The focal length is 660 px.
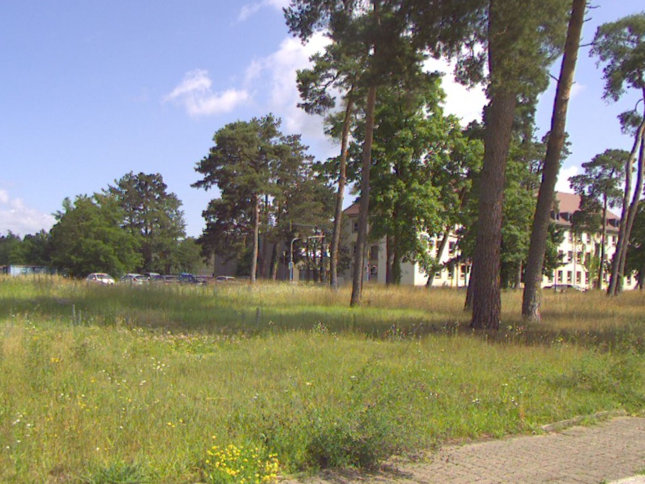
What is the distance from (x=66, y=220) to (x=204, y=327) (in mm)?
61085

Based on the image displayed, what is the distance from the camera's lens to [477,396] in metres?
7.78

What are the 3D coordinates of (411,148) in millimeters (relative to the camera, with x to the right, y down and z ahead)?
(6614, -6910, 54090)

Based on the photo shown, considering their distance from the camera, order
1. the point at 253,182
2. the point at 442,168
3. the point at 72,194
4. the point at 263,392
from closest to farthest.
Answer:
1. the point at 263,392
2. the point at 253,182
3. the point at 442,168
4. the point at 72,194

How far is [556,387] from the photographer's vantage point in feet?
27.9

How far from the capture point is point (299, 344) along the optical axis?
37.3ft

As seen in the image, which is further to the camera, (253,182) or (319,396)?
(253,182)

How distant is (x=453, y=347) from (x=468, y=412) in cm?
573

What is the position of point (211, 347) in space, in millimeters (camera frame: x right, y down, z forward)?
(-2004, 1829, 11756)

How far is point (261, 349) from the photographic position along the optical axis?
11300 millimetres

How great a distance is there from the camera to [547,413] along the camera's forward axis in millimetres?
7570

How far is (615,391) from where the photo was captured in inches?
346

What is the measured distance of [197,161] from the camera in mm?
53324

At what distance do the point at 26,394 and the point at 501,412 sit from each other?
5065 millimetres

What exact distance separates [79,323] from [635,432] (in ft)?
31.5

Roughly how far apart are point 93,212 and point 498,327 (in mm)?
57946

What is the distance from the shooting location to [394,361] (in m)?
10.2

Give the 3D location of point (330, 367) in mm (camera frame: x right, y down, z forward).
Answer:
(90, 1685, 9371)

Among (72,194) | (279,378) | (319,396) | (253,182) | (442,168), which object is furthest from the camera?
(72,194)

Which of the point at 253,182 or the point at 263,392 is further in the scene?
the point at 253,182

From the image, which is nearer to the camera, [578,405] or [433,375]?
[578,405]

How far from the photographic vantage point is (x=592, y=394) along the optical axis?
8597mm

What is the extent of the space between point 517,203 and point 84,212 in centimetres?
4340
